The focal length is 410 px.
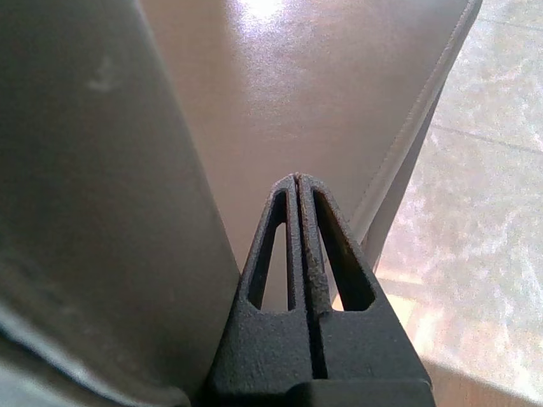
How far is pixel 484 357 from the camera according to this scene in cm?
70.9

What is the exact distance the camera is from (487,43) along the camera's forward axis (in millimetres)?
1320

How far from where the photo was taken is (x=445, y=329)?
74.1 cm

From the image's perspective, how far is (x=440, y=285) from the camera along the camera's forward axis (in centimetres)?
79.2

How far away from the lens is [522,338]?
28.71 inches

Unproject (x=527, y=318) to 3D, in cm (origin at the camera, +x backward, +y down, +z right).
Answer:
(-75.1, 21.2, 46.9)

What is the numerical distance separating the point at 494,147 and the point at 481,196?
0.581 feet

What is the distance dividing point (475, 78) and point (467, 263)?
0.654 meters

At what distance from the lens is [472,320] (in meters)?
0.749

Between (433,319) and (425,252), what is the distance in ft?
0.469

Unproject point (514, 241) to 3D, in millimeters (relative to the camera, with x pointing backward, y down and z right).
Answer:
(-855, 79, 505)

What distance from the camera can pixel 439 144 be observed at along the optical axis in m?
1.032

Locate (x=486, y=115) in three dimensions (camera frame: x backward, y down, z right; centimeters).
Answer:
(-110.2, -23.7, 57.6)

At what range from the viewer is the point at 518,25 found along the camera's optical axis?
1390 mm

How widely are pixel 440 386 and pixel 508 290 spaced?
0.247 m

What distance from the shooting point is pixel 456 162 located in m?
0.994
